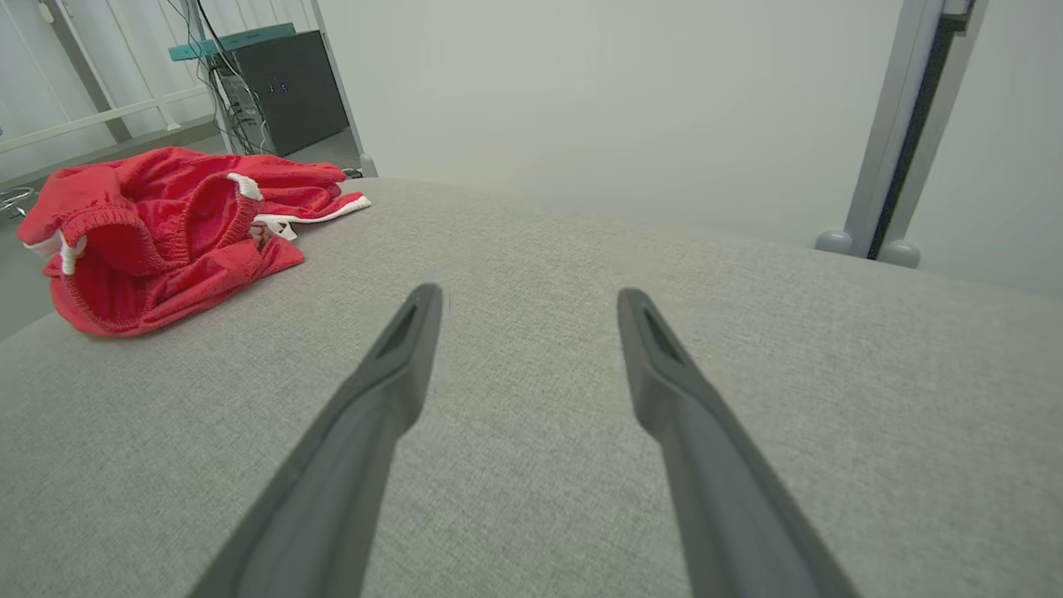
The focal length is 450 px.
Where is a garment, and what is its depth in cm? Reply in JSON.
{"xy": [163, 229], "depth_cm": 32.9}
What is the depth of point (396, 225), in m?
0.419
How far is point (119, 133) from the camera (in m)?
2.412
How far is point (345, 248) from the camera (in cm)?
38.6
